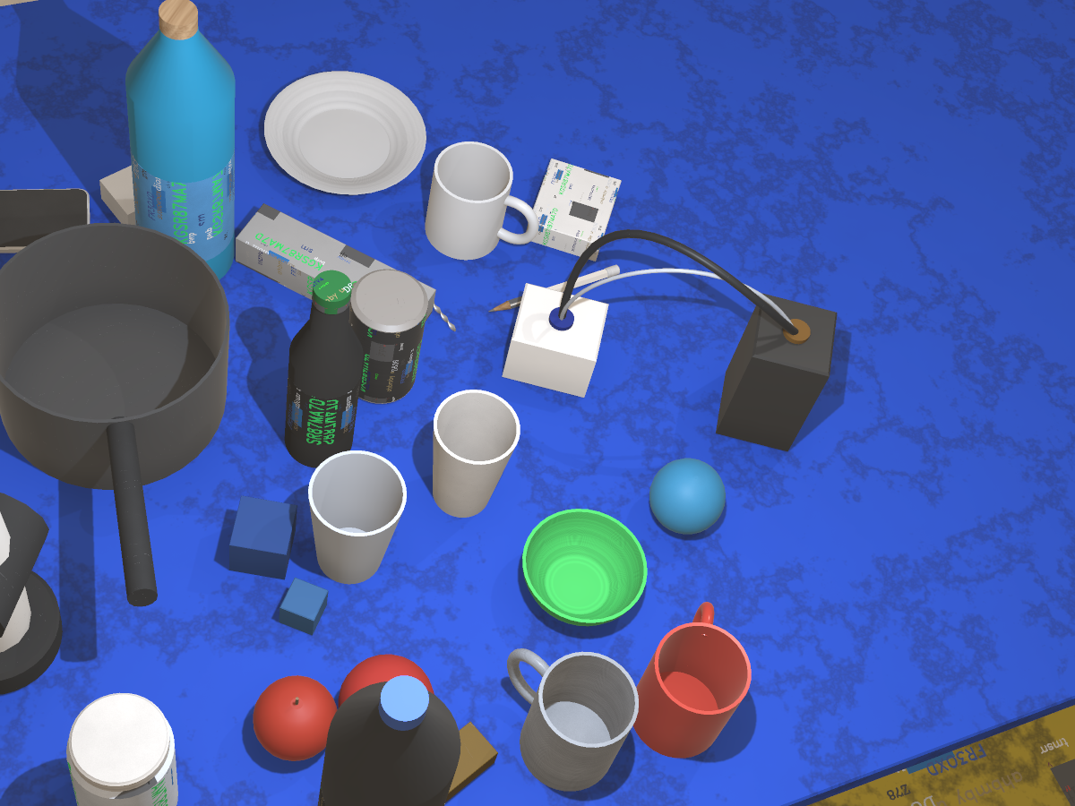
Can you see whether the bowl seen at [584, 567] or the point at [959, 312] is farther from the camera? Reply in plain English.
The point at [959, 312].
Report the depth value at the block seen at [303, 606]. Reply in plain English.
1.36 metres.
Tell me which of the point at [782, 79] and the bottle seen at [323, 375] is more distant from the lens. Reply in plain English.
the point at [782, 79]
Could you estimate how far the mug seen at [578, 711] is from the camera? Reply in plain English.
1.38 metres from the camera.
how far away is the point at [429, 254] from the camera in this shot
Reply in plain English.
It's roughly 1.61 metres from the lens.
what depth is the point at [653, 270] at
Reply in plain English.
About 1.39 metres.
